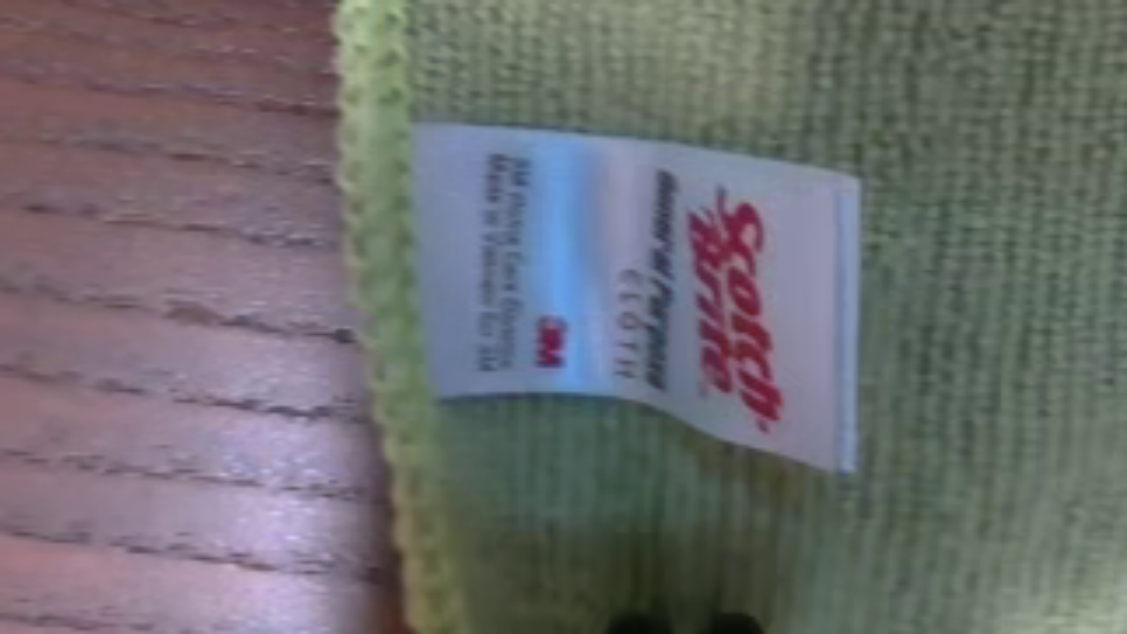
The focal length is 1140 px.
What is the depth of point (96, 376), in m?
0.095
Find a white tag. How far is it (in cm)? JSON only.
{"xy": [638, 267], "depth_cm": 9.3}
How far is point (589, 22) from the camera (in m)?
0.090
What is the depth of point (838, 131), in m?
0.092
